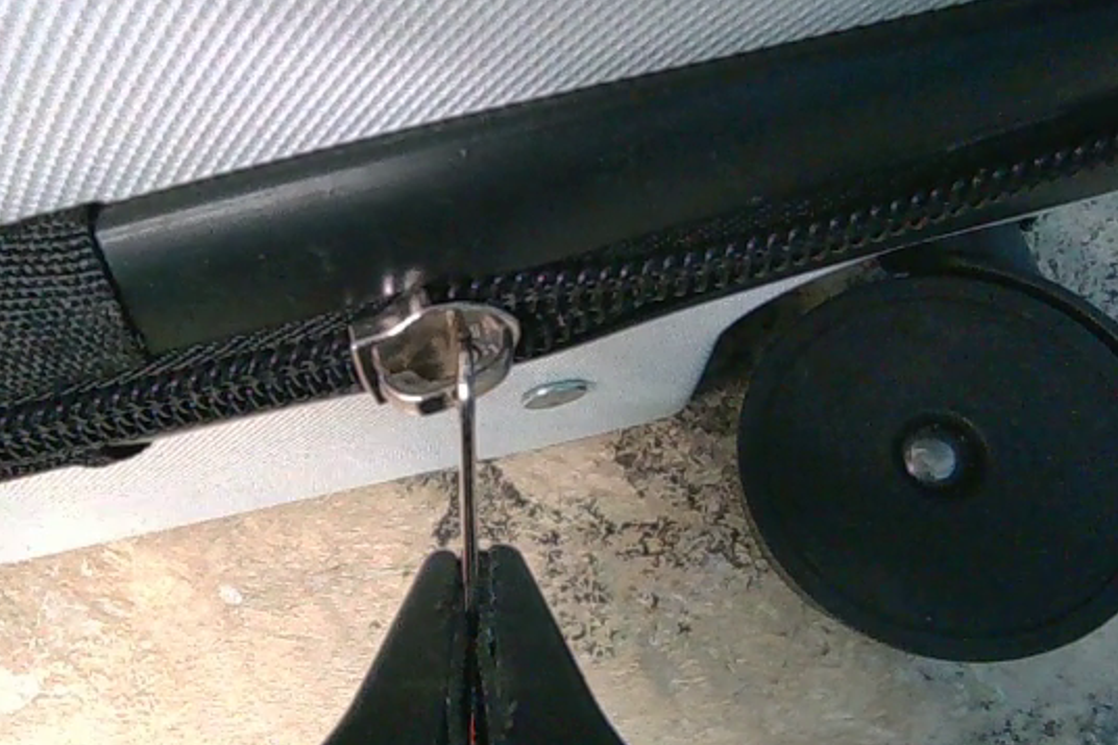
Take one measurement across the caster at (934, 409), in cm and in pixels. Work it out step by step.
True size: about 5.6 cm
Edge pixels: (934, 272), (934, 656)
Apparent size = 656 - 272 = 384 px
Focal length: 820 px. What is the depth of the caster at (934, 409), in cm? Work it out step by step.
Depth = focal length * true size / apparent size = 820 * 5.6 / 384 = 12.0 cm
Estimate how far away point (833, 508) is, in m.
0.122
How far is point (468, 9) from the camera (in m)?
0.069
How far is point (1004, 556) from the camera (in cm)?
11.5
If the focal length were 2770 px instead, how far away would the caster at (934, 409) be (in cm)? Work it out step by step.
Depth = focal length * true size / apparent size = 2770 * 5.6 / 384 = 40.4 cm
